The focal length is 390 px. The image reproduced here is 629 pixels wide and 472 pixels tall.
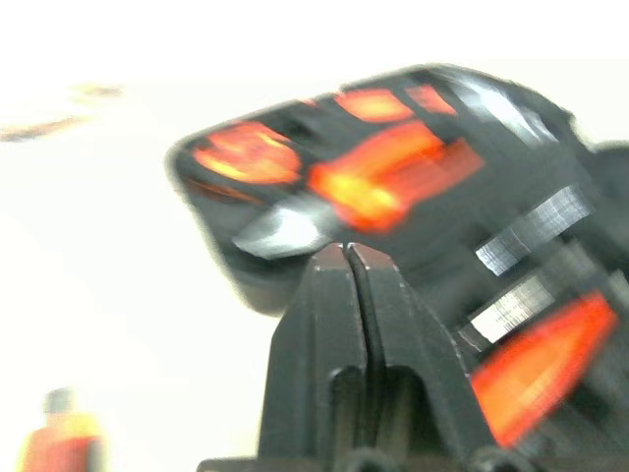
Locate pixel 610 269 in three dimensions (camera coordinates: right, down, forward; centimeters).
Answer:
(13.3, 1.4, 17.3)

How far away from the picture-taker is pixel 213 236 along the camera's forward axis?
19.2 centimetres

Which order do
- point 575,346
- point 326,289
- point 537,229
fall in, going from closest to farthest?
point 326,289, point 575,346, point 537,229

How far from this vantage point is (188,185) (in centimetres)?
21.7

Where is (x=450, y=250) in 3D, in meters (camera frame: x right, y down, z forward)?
(0.062, 0.005, 0.179)

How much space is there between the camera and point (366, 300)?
0.070 metres

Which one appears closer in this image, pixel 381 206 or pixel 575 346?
pixel 575 346

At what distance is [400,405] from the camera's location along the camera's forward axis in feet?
0.200

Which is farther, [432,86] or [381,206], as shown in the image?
[432,86]

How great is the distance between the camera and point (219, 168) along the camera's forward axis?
0.700 feet

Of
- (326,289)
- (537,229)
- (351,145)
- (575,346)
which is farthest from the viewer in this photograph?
(351,145)

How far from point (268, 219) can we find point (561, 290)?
13.3 centimetres

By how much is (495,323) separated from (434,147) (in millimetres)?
112

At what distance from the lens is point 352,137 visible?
0.234 meters

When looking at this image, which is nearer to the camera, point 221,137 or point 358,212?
point 358,212

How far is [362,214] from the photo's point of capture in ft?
0.627

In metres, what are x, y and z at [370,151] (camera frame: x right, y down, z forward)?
(0.031, -0.050, 0.222)

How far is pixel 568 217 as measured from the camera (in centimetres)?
19.3

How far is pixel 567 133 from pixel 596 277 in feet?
0.384

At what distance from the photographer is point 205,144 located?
23.1 cm

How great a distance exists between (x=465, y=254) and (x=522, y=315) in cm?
3.5

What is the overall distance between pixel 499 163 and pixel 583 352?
4.41 inches

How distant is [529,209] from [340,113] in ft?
0.417
